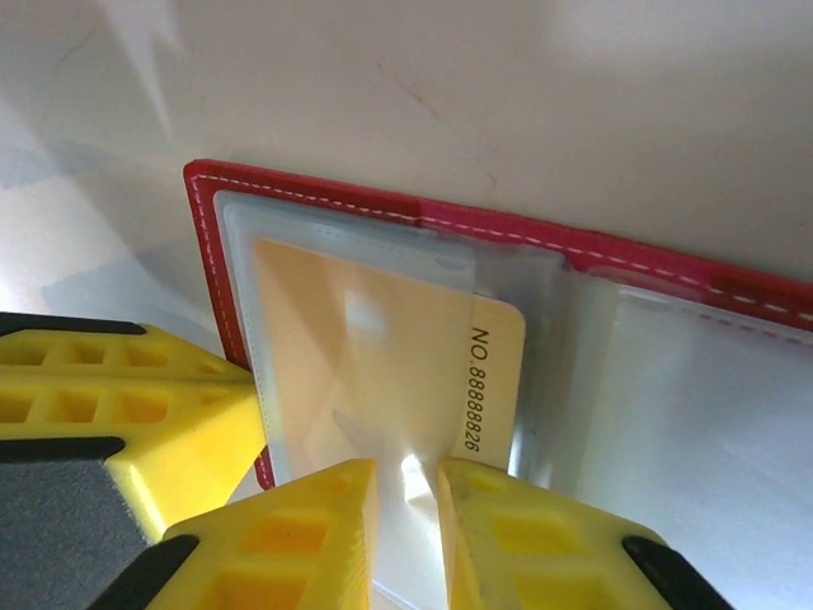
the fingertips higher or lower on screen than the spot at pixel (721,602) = higher
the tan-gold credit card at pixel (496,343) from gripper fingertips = 0.036 m
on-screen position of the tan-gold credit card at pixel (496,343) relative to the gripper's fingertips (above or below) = above
